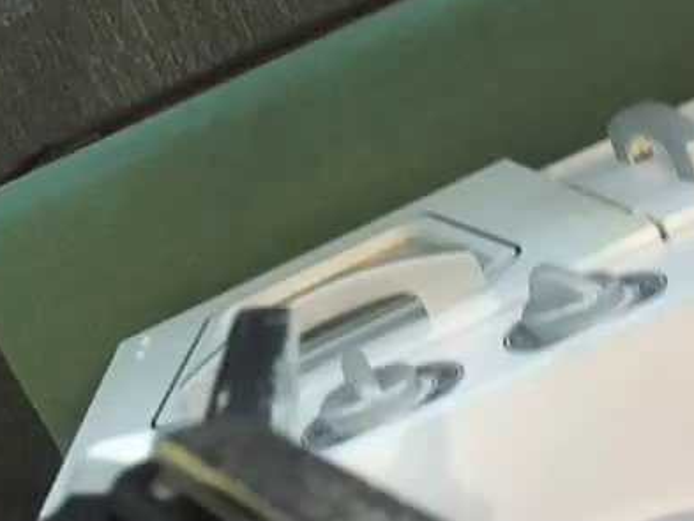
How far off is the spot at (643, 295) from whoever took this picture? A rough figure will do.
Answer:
40 cm
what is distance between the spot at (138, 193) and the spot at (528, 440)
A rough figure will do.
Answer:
40 cm
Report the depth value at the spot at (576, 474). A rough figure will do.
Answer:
39 cm
